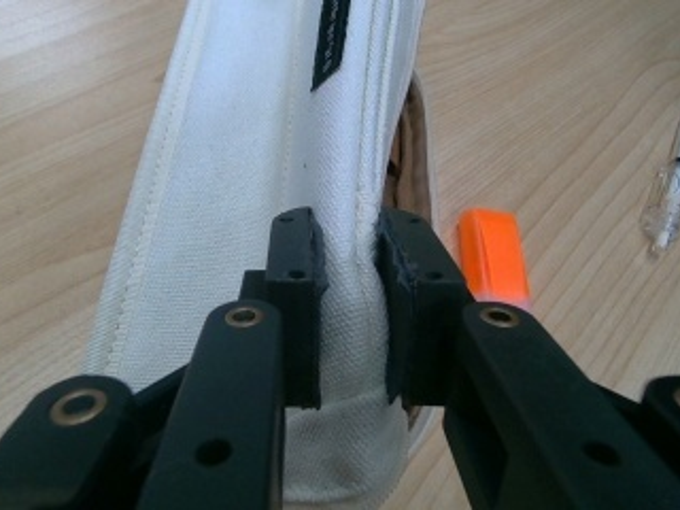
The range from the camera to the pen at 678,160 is 25.5 cm.
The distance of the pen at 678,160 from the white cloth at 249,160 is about 22.9 cm.
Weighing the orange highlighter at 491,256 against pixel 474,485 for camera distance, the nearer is pixel 474,485.
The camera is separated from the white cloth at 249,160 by 18.9 cm.
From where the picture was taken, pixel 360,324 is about 9.7 cm away.
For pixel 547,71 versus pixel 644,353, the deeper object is pixel 547,71.
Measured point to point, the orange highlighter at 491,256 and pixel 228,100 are 13.2 cm apart.
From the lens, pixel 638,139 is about 26.4 cm away.
